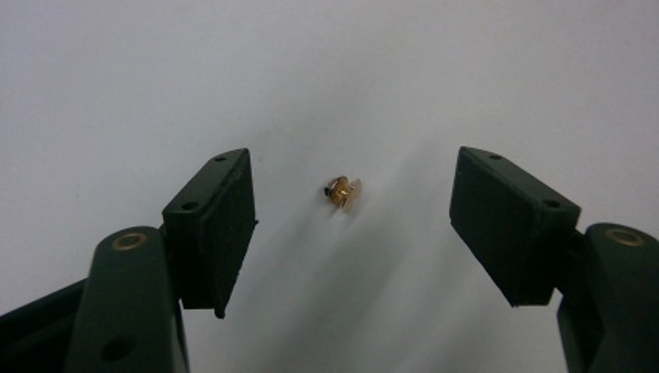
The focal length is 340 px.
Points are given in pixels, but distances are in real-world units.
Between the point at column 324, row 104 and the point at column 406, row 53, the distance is 4.3 centimeters.
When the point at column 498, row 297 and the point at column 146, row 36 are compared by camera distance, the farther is the point at column 146, row 36.
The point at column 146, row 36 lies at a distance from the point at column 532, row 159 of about 17.4 centimeters.
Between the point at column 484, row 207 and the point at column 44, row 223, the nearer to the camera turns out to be the point at column 484, row 207.
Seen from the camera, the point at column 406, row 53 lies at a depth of 14.7 centimeters.
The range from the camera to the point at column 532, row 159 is 13.6 centimeters.
